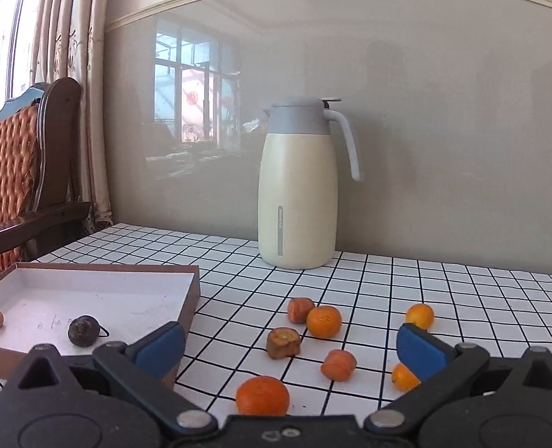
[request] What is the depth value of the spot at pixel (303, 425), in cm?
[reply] The camera is separated from the spot at pixel (303, 425) by 5.3 centimeters.
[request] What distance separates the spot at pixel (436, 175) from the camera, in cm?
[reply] The camera sees the spot at pixel (436, 175) at a depth of 53.9 centimeters.
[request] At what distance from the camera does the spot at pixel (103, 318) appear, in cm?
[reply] The distance between the lens and the spot at pixel (103, 318) is 36.9 centimeters.
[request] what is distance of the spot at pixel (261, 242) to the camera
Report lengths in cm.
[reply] The range from the camera to the spot at pixel (261, 242) is 55.6 centimeters.
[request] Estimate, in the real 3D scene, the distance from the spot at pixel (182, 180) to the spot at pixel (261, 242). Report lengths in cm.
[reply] Going straight from the spot at pixel (182, 180) to the spot at pixel (261, 242) covers 28.9 centimeters.
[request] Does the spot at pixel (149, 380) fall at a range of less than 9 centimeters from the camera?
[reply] Yes
